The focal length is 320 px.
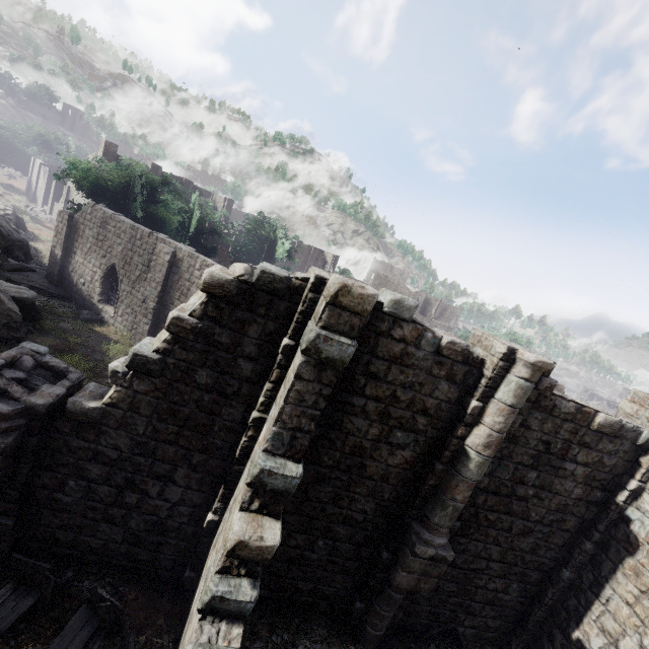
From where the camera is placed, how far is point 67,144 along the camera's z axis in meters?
65.8

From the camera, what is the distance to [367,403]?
709 cm

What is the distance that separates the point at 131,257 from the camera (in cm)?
1978

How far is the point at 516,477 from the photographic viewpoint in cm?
798

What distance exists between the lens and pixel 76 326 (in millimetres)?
18562

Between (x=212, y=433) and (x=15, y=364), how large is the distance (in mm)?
4197

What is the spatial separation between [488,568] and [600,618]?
249cm

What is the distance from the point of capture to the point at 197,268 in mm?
17734

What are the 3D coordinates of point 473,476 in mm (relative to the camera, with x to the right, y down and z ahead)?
(3237, 3303, 7070)

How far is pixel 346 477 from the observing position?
7527 millimetres

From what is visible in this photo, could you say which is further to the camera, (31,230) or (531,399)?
(31,230)

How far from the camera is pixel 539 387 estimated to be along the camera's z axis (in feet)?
23.1

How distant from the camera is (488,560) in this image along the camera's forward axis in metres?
8.58

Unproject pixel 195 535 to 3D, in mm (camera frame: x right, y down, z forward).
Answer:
(-3002, 4910, 7535)

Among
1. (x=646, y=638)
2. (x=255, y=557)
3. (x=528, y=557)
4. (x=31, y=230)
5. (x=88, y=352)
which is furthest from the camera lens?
(x=31, y=230)

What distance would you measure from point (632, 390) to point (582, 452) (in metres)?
2.52

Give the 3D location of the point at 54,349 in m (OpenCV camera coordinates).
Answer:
(-13.01, 1.20, 15.62)

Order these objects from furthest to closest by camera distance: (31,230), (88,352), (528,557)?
(31,230), (88,352), (528,557)

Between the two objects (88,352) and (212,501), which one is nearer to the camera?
(212,501)

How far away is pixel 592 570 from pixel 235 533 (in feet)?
30.6

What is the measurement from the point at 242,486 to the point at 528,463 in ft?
22.2

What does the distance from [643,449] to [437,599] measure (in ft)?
21.5

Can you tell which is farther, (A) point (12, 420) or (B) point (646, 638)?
(B) point (646, 638)
